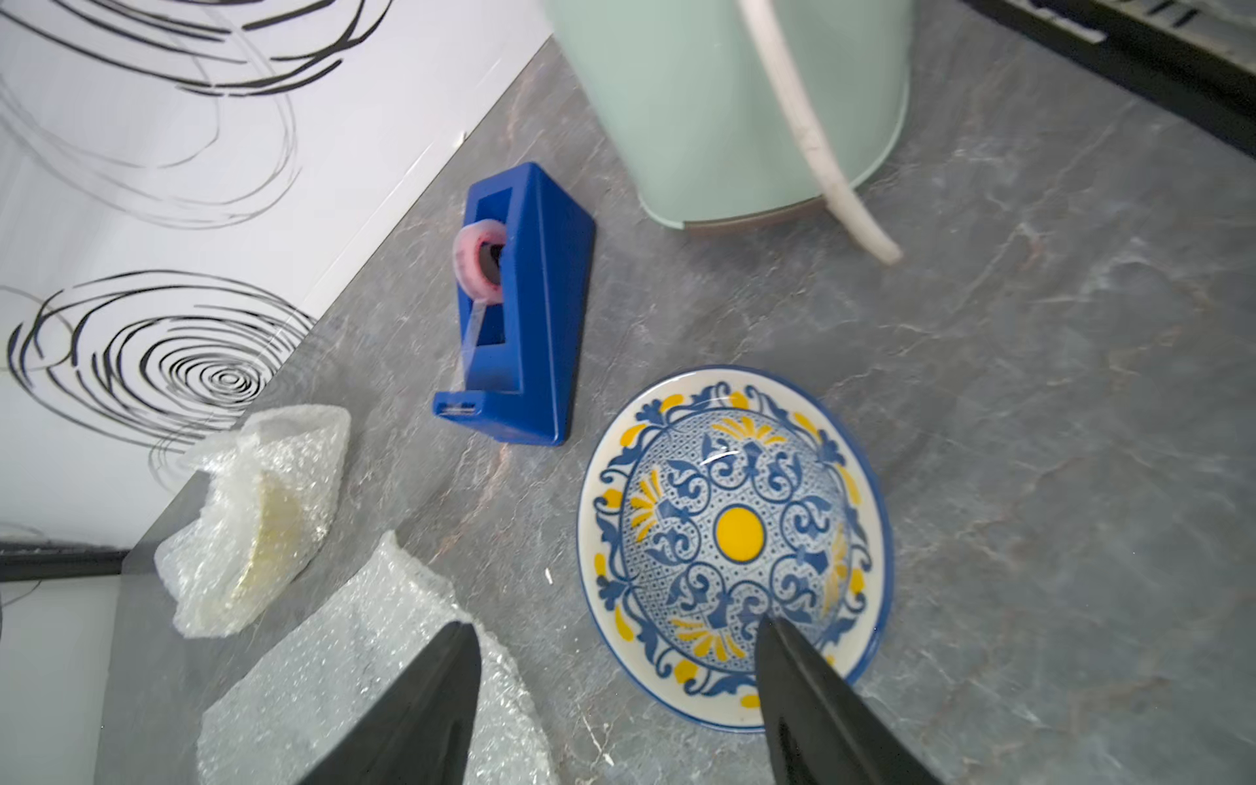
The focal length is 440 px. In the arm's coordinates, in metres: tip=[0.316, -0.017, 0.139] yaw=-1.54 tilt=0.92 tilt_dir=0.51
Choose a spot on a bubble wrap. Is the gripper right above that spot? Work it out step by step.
Bubble wrap: pixel (229, 560)
Where the gripper would land: (762, 595)
Offset right in the picture ≈ -0.405 m
Offset up in the picture ≈ 0.008 m
Picture right, in the arm's axes = (cos(yaw), sin(yaw)) = (cos(-1.54), sin(-1.54)) = (0.031, -1.000)
Picture up, in the arm's axes = (-sin(yaw), cos(yaw)) = (1.000, 0.031)
Move = offset right × picture right + offset up × picture up = -0.405 × (0.031, -1.000) + 0.008 × (1.000, 0.031) = (-0.005, 0.405) m
New position = tip + move = (0.316, -0.017) + (-0.005, 0.405) = (0.311, 0.388) m
Distance to move = √((-0.005)² + 0.405²) = 0.405 m
Lined up (within 0.02 m)? 0.405 ≥ 0.02, so no
